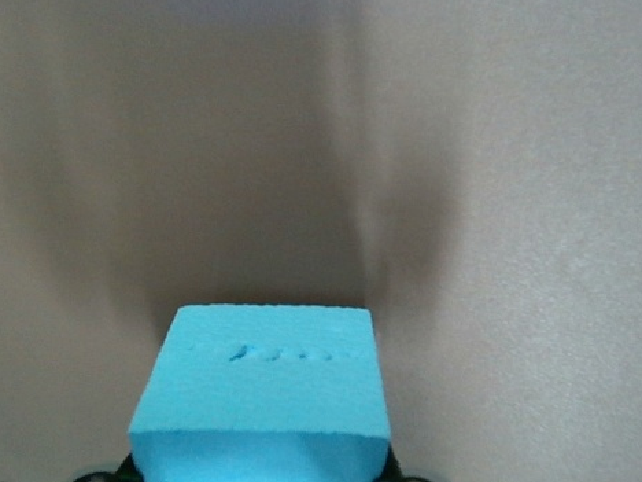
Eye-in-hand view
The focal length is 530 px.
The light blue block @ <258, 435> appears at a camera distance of 11.4 centimeters.
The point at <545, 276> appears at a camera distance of 15.7 centimeters.
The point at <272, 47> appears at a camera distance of 15.0 centimeters.
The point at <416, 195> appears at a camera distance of 15.6 centimeters.
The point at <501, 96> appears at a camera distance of 14.4 centimeters.
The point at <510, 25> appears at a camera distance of 13.9 centimeters.
